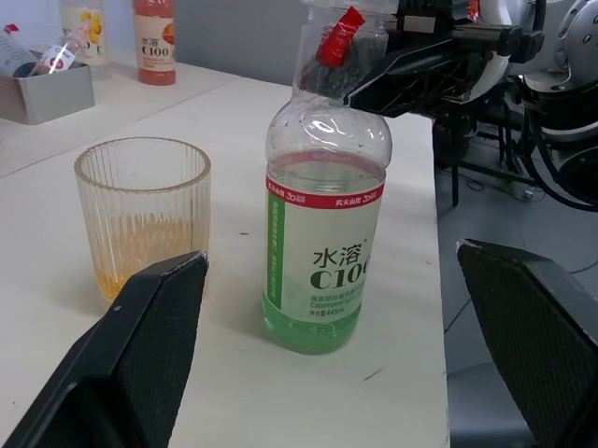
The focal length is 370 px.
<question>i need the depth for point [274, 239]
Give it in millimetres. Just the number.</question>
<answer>195</answer>
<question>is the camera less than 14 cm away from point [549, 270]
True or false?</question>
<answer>true</answer>
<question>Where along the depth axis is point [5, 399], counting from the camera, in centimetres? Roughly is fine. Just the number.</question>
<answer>17</answer>
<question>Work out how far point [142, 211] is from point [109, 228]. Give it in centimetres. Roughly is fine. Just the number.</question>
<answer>2</answer>
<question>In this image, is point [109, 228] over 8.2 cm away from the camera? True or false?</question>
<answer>true</answer>
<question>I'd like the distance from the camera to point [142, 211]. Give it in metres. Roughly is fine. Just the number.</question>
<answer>0.18</answer>
